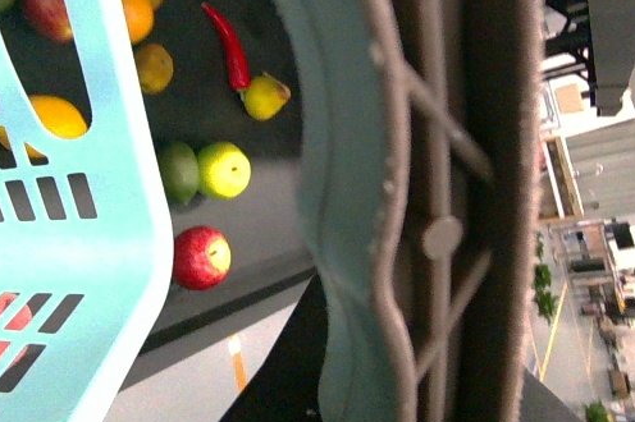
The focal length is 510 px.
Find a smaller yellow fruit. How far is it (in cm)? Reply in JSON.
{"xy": [152, 59], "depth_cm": 65.4}
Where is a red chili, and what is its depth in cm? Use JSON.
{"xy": [236, 59], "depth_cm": 82.4}
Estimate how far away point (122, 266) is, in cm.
24.6
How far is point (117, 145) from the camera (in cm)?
23.0
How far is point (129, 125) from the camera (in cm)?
22.6
